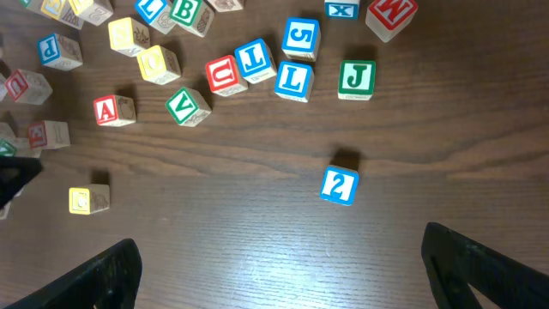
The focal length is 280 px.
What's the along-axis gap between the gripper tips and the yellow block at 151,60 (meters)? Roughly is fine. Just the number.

0.23

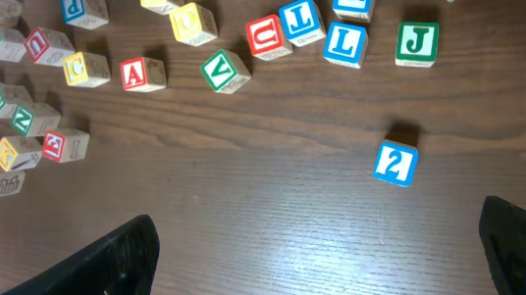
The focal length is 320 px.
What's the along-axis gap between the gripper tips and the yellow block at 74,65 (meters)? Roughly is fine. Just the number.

0.26

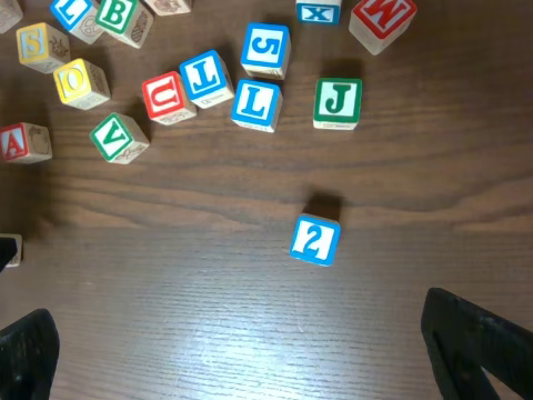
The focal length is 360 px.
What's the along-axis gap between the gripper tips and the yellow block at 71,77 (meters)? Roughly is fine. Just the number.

0.23

